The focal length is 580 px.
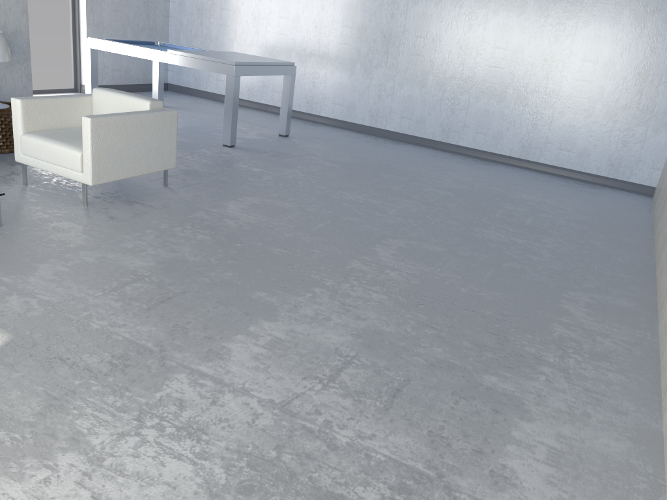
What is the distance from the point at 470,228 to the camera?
447cm

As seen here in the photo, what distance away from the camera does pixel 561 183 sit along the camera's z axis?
6.50 meters

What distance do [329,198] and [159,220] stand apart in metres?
1.48

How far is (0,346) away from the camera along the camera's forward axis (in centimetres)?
226

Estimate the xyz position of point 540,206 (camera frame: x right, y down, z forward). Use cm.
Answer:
(193, -40, 539)

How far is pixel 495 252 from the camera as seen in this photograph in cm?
404

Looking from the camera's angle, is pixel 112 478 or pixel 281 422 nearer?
pixel 112 478

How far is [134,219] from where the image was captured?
3.71 meters

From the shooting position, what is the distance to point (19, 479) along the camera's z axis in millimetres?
1668

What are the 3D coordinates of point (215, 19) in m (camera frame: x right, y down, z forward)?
(-1.71, -3.37, 8.43)

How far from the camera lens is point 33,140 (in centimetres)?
385

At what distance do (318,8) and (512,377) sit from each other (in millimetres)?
6431

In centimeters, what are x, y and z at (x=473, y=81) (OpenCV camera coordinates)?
(170, -204, 699)

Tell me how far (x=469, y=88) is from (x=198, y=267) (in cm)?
500

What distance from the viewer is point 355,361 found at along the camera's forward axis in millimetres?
2492

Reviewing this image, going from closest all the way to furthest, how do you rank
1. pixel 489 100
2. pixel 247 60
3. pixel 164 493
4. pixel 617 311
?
pixel 164 493 < pixel 617 311 < pixel 247 60 < pixel 489 100

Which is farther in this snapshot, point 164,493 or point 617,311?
point 617,311

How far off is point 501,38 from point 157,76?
4.34 metres

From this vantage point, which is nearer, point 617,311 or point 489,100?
point 617,311

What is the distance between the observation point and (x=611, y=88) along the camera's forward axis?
6.34 meters

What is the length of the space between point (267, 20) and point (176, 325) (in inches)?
257

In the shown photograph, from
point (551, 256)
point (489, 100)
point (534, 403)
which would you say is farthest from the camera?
point (489, 100)

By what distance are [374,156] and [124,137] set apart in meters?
3.27
